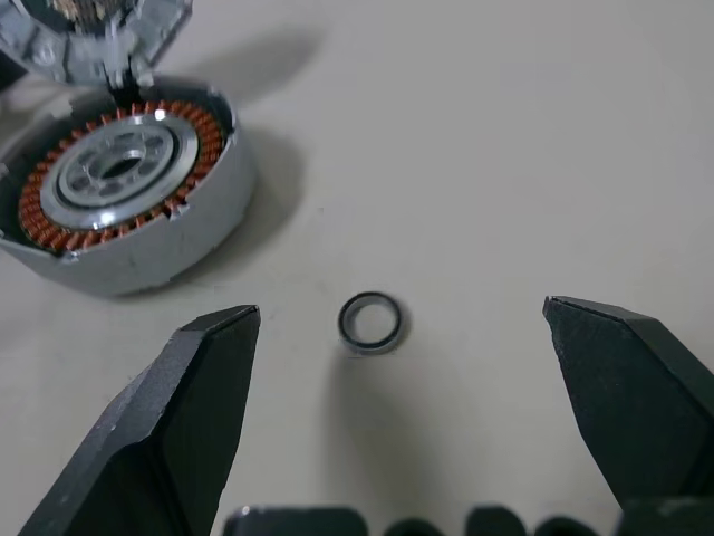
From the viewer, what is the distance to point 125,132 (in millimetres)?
175

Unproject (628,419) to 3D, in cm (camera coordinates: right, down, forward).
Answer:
(4.7, 2.6, 7.3)

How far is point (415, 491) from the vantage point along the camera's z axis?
11.0 centimetres

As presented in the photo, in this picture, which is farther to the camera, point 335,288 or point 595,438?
point 335,288

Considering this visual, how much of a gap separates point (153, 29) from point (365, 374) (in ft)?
0.547

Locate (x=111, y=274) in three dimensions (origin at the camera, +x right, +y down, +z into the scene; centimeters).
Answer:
(-7.9, 0.2, 14.3)

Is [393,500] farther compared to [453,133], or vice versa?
[453,133]

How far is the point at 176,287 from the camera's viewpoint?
0.160 meters

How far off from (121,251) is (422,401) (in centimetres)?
10.3

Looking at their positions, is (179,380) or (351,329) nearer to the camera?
(179,380)

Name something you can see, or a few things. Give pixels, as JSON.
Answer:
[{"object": "tiny loose ring", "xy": [370, 323]}]

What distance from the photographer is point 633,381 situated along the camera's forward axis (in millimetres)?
72

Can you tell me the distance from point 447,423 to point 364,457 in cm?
2.4

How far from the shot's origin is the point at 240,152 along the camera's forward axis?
0.534 feet

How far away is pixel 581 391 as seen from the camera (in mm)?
87

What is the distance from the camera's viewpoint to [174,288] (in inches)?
6.29

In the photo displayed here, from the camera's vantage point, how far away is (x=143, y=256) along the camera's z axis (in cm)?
14.3

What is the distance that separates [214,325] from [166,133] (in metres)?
0.116
